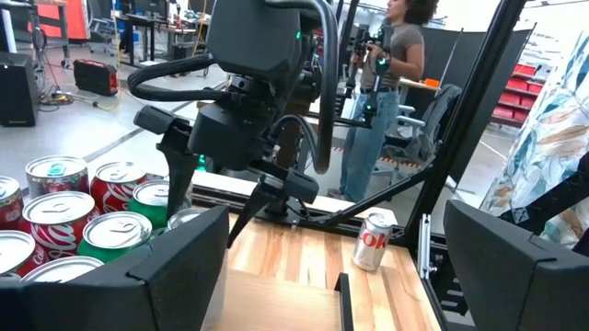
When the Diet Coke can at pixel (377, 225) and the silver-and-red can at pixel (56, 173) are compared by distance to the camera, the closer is the silver-and-red can.
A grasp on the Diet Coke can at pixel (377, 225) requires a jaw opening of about 6 centimetres.
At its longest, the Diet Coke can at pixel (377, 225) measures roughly 13 centimetres.
